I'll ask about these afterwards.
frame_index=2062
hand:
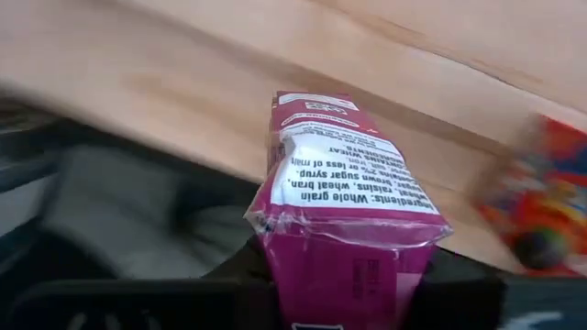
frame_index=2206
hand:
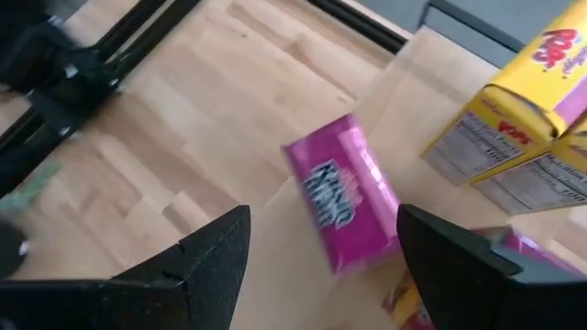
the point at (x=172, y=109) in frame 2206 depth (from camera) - 0.47 meters
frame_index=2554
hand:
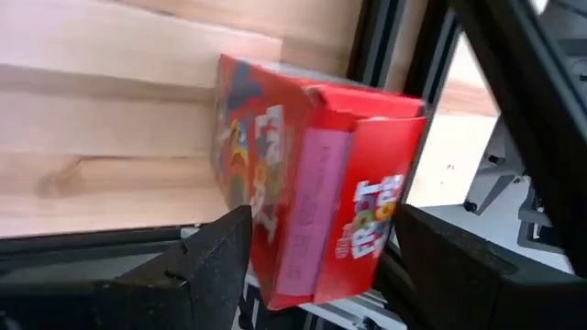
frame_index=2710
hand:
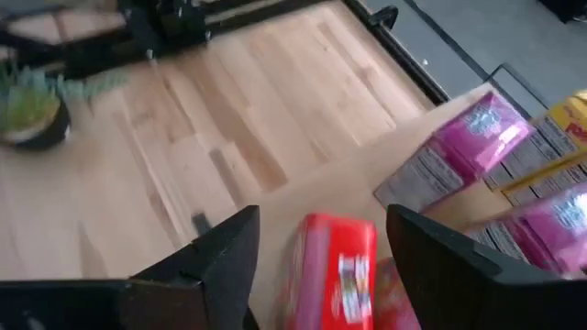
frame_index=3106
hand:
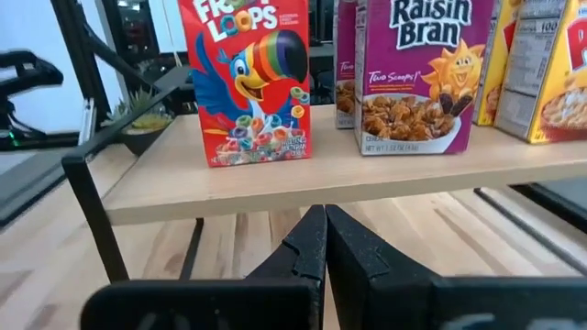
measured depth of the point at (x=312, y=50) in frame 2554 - 0.19 meters
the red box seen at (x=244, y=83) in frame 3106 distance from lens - 0.19 meters
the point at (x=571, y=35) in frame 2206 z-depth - 0.14 meters
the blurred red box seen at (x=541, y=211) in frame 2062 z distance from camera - 0.16 meters
